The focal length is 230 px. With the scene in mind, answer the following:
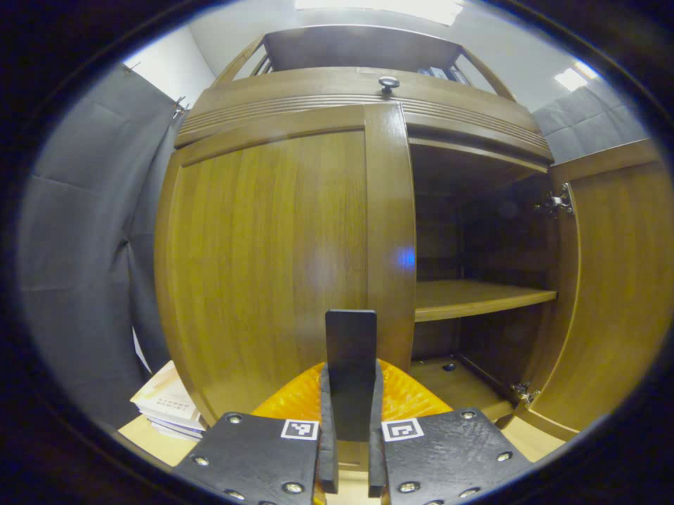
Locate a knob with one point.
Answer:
(389, 83)

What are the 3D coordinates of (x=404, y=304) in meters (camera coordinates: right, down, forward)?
(0.050, 0.044, 0.158)

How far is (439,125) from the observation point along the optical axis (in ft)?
0.718

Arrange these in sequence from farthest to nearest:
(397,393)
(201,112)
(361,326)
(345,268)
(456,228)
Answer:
1. (456,228)
2. (201,112)
3. (345,268)
4. (361,326)
5. (397,393)

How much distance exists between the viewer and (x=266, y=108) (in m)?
0.220

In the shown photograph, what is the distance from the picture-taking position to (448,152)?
244mm

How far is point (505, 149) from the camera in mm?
225

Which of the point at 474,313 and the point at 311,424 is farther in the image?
the point at 474,313

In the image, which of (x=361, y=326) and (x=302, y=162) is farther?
(x=302, y=162)

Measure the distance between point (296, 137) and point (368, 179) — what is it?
88mm

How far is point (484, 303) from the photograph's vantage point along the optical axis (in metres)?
0.261

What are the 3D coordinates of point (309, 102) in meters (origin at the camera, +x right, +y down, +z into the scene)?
(-0.038, -0.215, 0.221)

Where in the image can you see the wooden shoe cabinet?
(356, 84)

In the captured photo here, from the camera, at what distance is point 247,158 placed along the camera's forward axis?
198 mm

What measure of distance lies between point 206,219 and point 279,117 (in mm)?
143

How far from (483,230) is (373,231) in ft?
1.493

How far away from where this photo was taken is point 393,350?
0.155m

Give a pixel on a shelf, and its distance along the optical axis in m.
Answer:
(475,298), 0.295 m

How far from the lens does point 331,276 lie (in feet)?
0.591

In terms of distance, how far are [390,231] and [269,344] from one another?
0.160 metres
